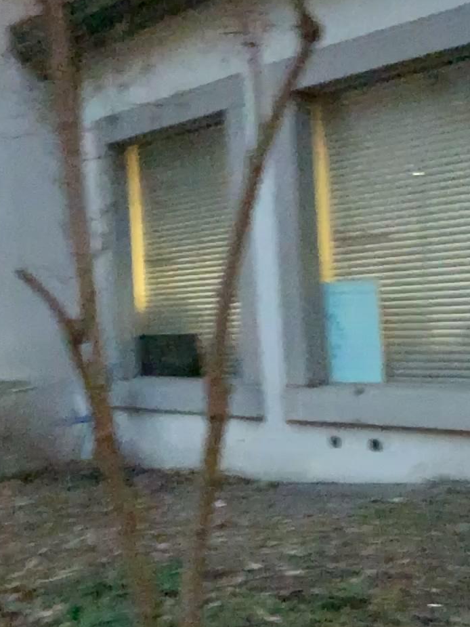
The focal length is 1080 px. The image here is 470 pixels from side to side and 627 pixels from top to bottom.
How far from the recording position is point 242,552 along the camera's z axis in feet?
14.0

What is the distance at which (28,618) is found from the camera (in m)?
3.33

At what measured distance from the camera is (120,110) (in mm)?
3643

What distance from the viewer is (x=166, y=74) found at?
3.63 m

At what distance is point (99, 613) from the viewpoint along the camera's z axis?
3251 millimetres
